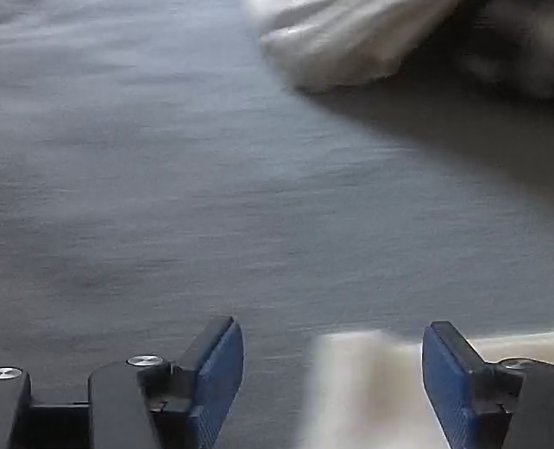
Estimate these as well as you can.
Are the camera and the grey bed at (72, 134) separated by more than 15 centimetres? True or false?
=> True.
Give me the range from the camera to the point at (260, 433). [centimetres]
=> 21.7 centimetres.
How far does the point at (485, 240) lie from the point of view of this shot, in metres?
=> 0.288 metres.
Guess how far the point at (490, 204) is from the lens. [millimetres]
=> 307 millimetres.
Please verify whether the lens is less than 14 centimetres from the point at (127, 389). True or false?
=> True.
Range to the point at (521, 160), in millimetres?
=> 334 millimetres.
